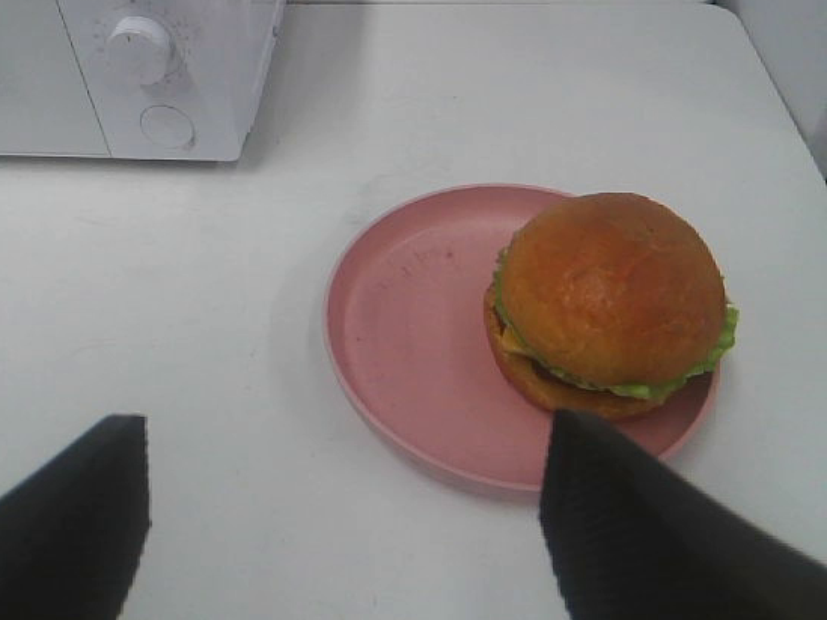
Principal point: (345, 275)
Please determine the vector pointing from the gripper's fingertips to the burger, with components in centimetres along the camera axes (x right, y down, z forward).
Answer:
(11.6, -1.8, 21.2)
